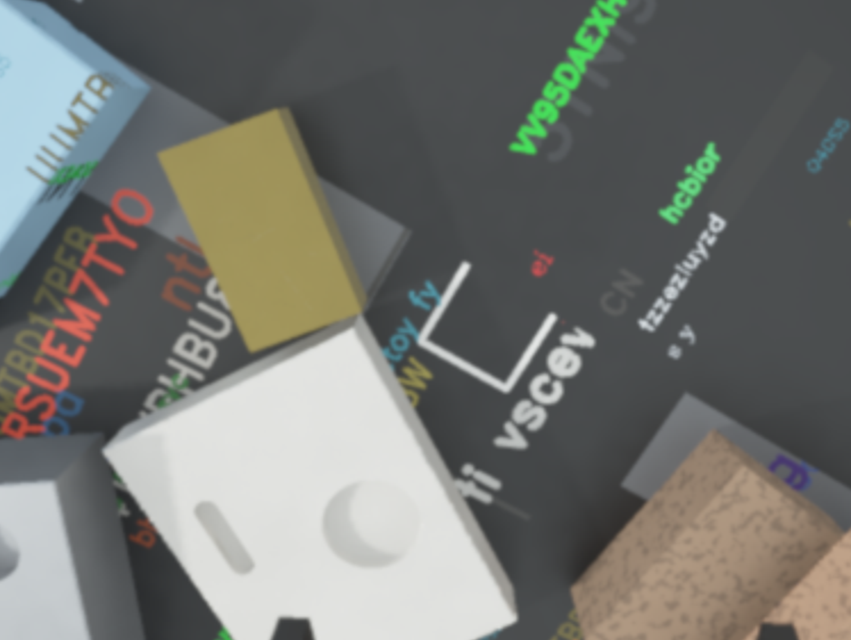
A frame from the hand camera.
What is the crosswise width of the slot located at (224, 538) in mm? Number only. 6
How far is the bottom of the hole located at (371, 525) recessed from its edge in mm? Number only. 4
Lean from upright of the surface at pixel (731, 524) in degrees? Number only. 90
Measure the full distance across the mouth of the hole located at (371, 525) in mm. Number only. 26
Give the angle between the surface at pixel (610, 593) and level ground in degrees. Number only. 89
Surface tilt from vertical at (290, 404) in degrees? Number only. 90
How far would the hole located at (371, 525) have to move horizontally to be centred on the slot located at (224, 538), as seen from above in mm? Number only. 37
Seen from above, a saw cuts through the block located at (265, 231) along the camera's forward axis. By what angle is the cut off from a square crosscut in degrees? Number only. 69
